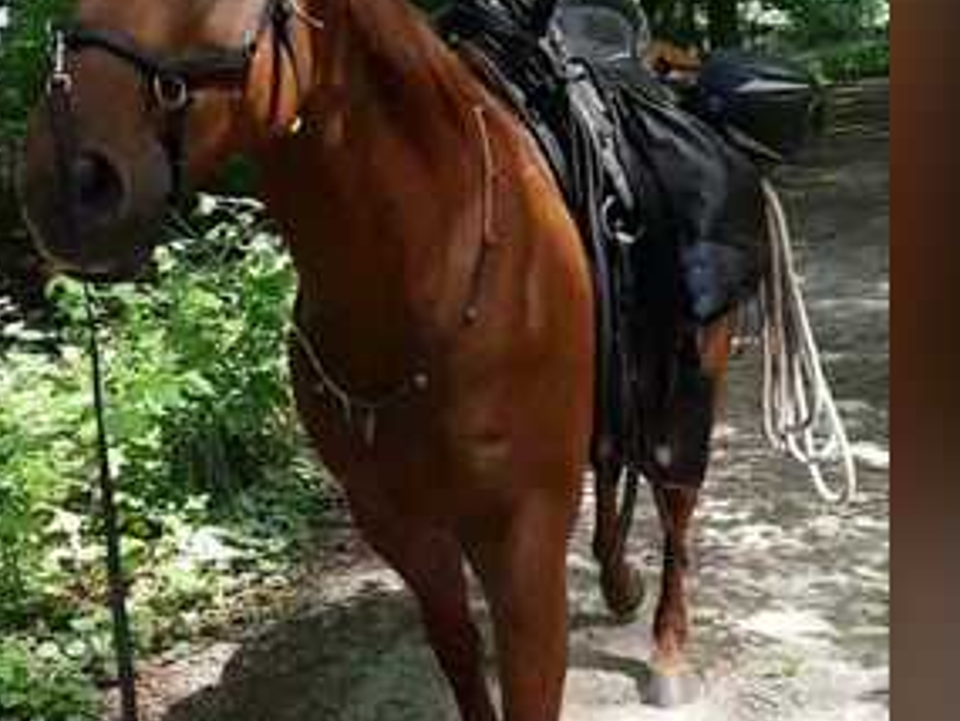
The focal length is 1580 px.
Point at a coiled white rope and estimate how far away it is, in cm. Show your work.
Position in the image: (800, 375)
Opposite edges: (762, 186), (826, 503)
Span in pixels = √((826 − 762)² + (503 − 186)²) = 323 px
Actual span ≈ 59.0 cm
Distance from the camera = focal length × actual span ÷ span in pixels = 1580 × 59.0 ÷ 323 = 288.6 cm
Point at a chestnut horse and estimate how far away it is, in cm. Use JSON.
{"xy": [365, 240], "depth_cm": 177.1}
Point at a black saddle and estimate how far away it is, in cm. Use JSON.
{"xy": [628, 200], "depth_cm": 232.5}
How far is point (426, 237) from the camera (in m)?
1.81
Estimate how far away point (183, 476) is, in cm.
395.3
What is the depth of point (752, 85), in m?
2.57
